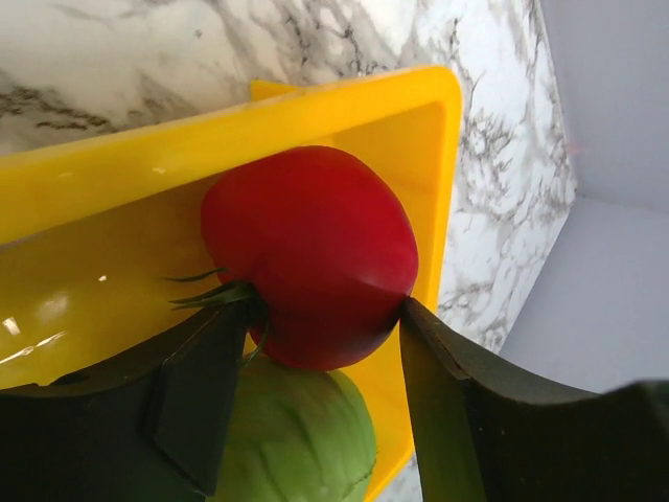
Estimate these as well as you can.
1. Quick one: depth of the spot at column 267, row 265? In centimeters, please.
11.9 cm.
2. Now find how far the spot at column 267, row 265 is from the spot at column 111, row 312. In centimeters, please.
roughly 6.9 cm
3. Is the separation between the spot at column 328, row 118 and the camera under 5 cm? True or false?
False
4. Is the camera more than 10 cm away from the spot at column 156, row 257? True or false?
True
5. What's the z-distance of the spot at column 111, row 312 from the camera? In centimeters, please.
Looks like 14.6 cm.
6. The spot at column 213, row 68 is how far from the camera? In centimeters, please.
The depth is 14.8 cm.
